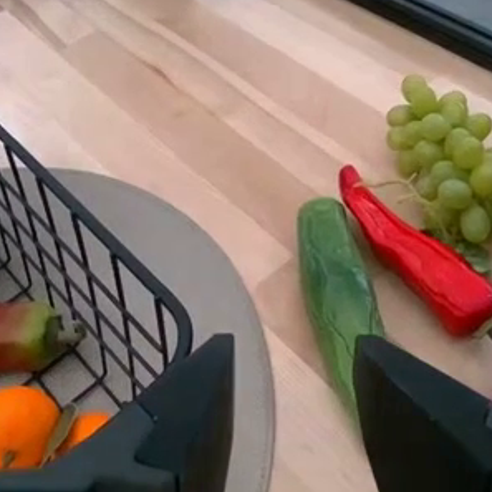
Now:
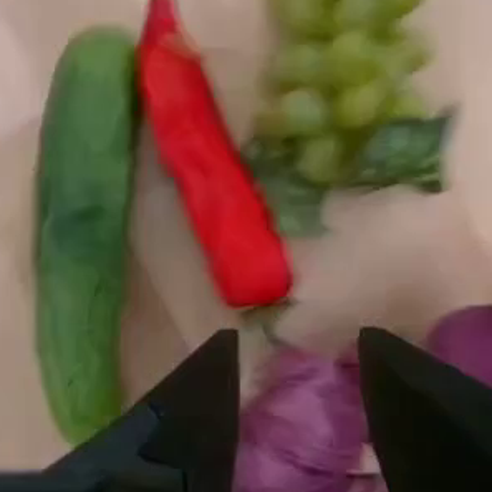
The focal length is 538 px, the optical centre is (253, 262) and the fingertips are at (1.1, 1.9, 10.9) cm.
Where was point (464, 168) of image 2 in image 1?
out of view
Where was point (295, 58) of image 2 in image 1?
[434, 173]
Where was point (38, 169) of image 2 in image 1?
[300, 284]
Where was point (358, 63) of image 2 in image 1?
[474, 152]
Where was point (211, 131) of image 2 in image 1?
[402, 225]
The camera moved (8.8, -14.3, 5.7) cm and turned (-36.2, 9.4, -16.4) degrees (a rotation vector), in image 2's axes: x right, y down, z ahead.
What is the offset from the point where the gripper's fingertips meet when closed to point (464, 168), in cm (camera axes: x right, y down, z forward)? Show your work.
Match in image 1: out of view, so can't triangulate
Estimated depth ~ 25.5 cm
Right of the camera = (x - centre x) * depth / focal length = (464 - 253) * 25.5 / 538 = 10.0 cm
Down from the camera = (y - centre y) * depth / focal length = (168 - 262) * 25.5 / 538 = -4.5 cm
From the fingertips = (right, down, depth) - fingertips = (10.0, -4.5, 25.5) - (1.1, 1.9, 10.9) = (8.9, -6.4, 14.6) cm
Between the fingers? no
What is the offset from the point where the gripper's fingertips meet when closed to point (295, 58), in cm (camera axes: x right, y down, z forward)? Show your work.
Match in image 1: (434, 173)
Lens distortion: small
Corrected for the turn = (434, 173) rotated by (36.2, -9.4, 16.4) degrees = (464, -190)
Shift in y = -190 - 58 = -248 px
Pixels from centre = -190 - 262 = -452 px
Depth = (focal length * move down - pixels from centre * move ahead) / shift = (538 * (-14.3) - (-452) * 5.7) / (-248) = (-7693.4 - (-2576.4)) / (-248) = -5117 / (-248) = 20.6 cm
Right of the camera = (x - centre x) * depth / focal length = (295 - 253) * 20.6 / 538 = 1.6 cm
Down from the camera = (y - centre y) * depth / focal length = (58 - 262) * 20.6 / 538 = -7.8 cm
From the fingertips = (right, down, depth) - fingertips = (1.6, -7.8, 20.6) - (1.1, 1.9, 10.9) = (0.5, -9.7, 9.7) cm
Between the fingers? no
